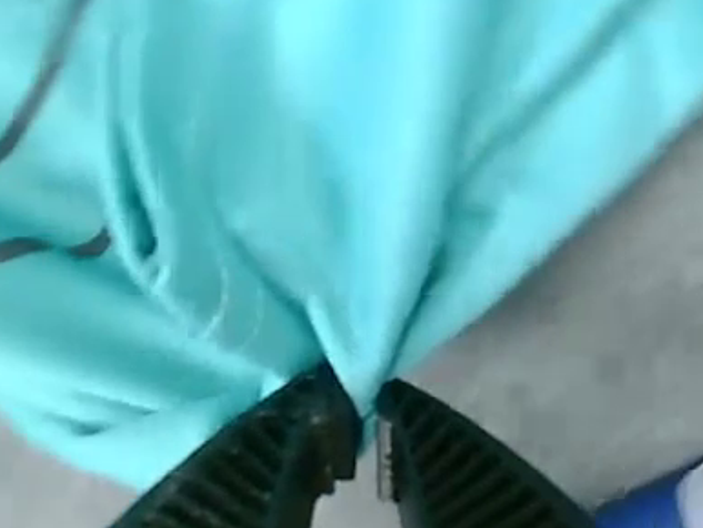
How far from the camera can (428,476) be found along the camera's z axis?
0.108 metres

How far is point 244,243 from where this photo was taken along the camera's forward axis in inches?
6.07

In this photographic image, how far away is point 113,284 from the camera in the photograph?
0.537 ft

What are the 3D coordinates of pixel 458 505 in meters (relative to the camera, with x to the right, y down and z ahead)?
(0.013, 0.030, 0.101)

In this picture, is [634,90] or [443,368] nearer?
[634,90]

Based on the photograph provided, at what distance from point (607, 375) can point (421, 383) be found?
1.58 inches

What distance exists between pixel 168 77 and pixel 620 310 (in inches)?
3.86

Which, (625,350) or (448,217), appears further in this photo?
(625,350)

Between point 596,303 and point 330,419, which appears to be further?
point 596,303

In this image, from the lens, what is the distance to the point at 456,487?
4.12 inches

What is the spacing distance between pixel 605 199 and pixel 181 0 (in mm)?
83

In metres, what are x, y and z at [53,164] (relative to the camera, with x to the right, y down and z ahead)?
(-0.056, -0.019, 0.161)

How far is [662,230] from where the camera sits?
0.157 m

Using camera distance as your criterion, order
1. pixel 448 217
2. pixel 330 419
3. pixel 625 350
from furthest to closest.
pixel 625 350 → pixel 448 217 → pixel 330 419

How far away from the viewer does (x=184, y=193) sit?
0.153 m

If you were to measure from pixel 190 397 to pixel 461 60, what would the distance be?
81 millimetres

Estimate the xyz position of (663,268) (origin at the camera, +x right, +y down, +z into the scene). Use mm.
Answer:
(62, 1, 160)

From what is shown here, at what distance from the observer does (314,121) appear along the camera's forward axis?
0.149 metres

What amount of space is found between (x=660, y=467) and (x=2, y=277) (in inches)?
5.63

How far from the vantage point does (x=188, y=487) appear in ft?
0.344

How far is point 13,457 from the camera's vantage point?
20.7 centimetres

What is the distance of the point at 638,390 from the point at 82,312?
0.115 m

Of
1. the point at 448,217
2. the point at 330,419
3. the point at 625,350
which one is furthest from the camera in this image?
the point at 625,350
